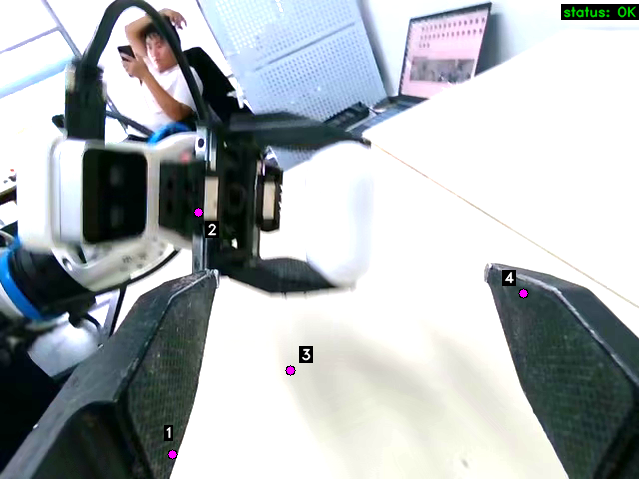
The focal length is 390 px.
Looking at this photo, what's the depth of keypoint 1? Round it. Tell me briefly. Its depth is about 3 inches.
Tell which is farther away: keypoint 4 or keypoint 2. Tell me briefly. The more distant is keypoint 2.
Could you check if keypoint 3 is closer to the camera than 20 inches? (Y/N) Y
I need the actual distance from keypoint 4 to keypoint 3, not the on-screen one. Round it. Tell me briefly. I'd say 9 inches.
